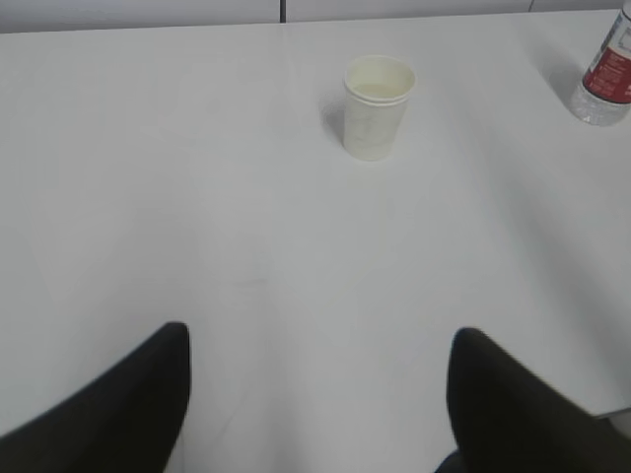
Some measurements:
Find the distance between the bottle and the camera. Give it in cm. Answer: 53.5
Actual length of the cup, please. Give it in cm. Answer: 9.9
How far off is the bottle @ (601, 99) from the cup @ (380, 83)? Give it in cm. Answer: 25.6
